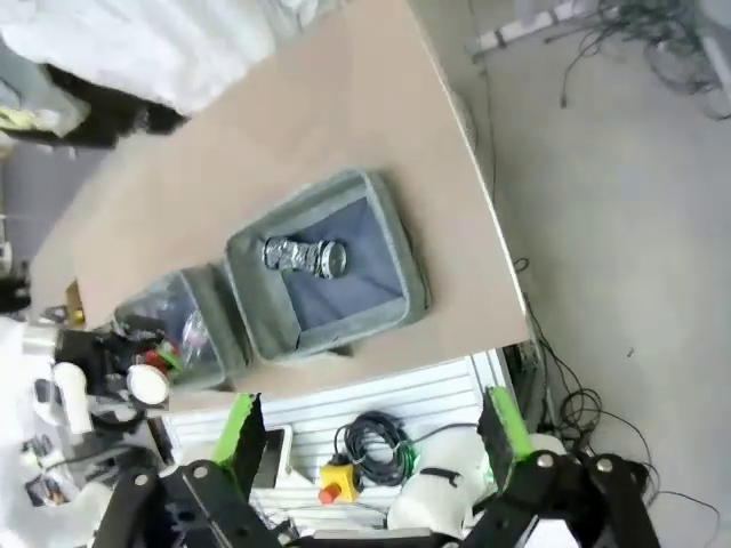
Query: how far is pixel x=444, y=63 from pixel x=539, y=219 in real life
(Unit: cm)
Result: 68.2 cm
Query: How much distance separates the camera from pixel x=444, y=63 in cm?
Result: 138.5 cm
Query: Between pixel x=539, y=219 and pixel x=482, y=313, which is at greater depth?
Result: Pixel x=539, y=219
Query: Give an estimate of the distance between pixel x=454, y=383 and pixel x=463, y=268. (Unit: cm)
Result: 26.4 cm
